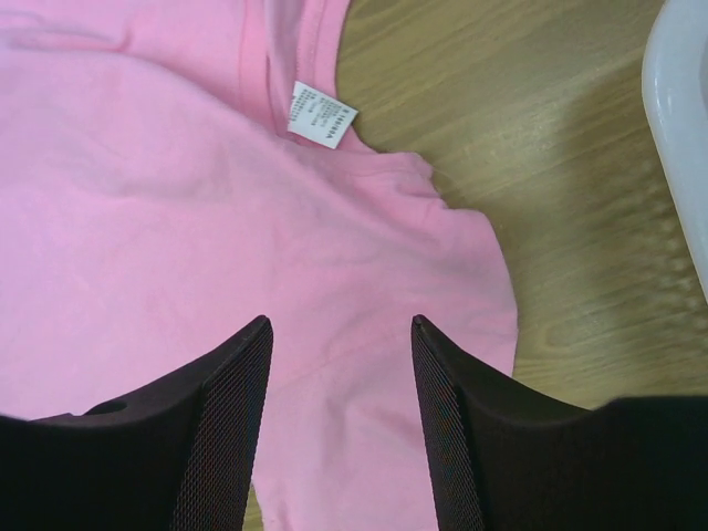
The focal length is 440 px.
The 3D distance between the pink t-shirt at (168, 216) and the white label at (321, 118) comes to 13 centimeters.
